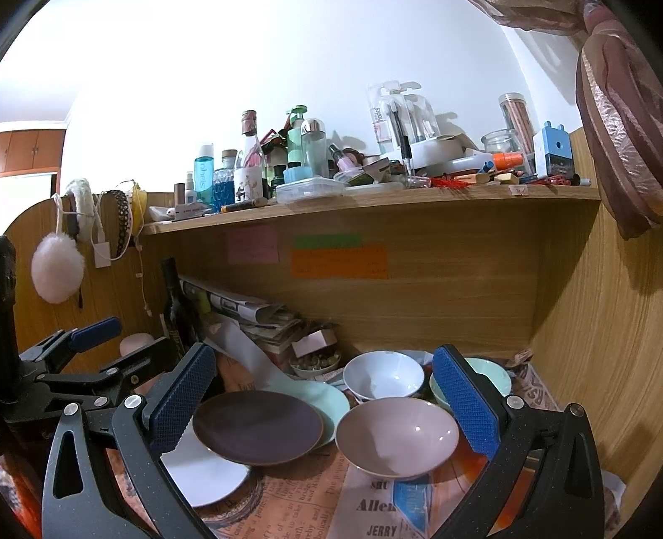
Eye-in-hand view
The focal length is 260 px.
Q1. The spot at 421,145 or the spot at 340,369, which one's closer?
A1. The spot at 421,145

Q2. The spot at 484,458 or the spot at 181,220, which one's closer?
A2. The spot at 484,458

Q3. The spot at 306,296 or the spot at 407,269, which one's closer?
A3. The spot at 407,269

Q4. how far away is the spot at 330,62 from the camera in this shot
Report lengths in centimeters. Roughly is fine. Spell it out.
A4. Forty-four centimetres

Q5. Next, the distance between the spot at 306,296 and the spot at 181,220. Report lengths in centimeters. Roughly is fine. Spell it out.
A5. Thirty-one centimetres

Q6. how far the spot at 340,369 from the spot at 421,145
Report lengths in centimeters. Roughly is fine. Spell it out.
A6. Forty-one centimetres

